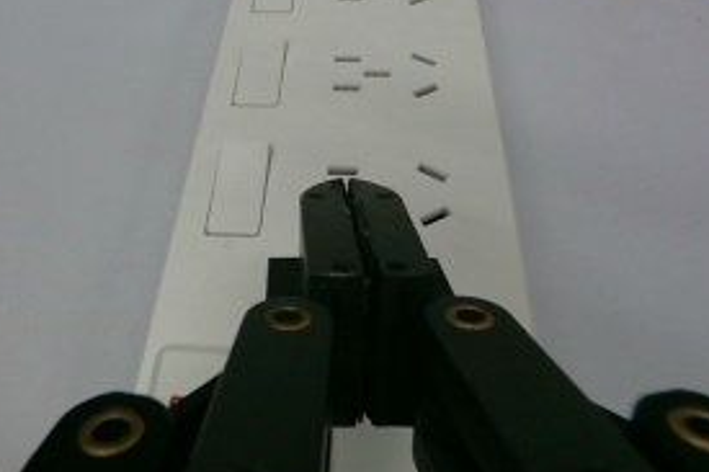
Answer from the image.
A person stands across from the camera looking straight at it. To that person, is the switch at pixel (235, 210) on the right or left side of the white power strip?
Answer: right
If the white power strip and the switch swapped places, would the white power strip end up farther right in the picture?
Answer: no
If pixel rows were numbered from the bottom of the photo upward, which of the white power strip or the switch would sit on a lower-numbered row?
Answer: the switch
